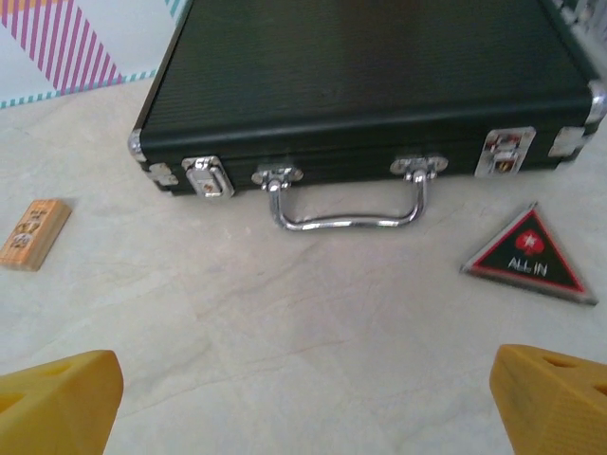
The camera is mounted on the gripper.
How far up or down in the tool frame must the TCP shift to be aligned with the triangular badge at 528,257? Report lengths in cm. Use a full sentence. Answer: In the gripper's own frame, the vertical correction needed to align with the triangular badge at 528,257 is 4.0 cm down.
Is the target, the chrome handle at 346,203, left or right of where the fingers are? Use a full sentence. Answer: The chrome handle at 346,203 is positioned to the gripper's right.
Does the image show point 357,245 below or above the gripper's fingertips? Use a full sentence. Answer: In the image, point 357,245 is above the gripper's fingertips.
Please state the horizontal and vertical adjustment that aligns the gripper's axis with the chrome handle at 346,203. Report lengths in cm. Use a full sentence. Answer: The sideways and vertical offset from the gripper's axis to the chrome handle at 346,203 is 3.2 cm to the right and 3.0 cm down.
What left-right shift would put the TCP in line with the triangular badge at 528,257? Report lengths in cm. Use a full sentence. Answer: The sideways correction needed to align the end effector with the triangular badge at 528,257 is 13.4 cm to the right.
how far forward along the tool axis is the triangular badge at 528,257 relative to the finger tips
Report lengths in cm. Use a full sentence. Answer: Ignoring sideways offset, the triangular badge at 528,257 is ahead of the fingertips along the gripper's axis by 12.3 cm.
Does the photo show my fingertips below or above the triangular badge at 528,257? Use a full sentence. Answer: The fingertips appear below the triangular badge at 528,257 in the photo.
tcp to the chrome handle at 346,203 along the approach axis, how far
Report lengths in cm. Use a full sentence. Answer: Counting only the direction the gripper points, the chrome handle at 346,203 is ahead of the jaw tips by 18.3 cm.
